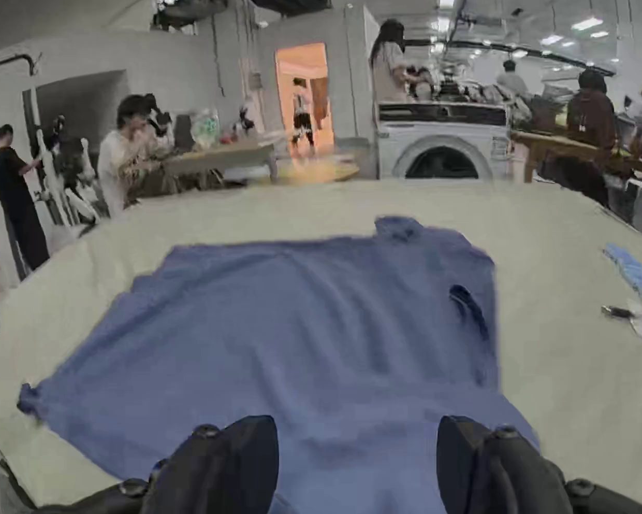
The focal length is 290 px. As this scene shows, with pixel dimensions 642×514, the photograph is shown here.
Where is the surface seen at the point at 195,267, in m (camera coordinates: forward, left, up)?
(0.532, 0.239, -0.016)

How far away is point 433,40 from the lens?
5696 millimetres

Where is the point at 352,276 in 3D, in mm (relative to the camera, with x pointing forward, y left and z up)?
(433, -47, -29)

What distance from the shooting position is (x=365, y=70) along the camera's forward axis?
5109 mm

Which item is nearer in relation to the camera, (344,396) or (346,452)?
(346,452)

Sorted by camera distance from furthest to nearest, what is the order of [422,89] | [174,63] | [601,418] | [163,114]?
1. [174,63]
2. [163,114]
3. [422,89]
4. [601,418]

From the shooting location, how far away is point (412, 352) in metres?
0.288

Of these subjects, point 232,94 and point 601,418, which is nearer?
point 601,418

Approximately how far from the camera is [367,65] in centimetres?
505.0

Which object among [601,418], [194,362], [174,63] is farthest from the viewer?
[174,63]

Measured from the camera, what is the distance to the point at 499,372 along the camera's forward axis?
250mm

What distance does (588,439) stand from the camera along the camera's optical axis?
0.154 meters

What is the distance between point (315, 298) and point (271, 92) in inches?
257.37

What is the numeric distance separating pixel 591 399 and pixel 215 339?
1.467 ft

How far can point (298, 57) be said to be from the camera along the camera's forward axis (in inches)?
211.32

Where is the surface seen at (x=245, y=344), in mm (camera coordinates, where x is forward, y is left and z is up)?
(341, 94, -104)

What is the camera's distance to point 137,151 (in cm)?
153.6

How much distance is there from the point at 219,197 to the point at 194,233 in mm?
395

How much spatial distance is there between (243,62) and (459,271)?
21.294 ft

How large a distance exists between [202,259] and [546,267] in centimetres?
63.6

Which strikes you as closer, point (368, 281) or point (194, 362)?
point (194, 362)

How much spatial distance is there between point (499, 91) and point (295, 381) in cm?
163.1

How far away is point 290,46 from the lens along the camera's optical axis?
5271 mm
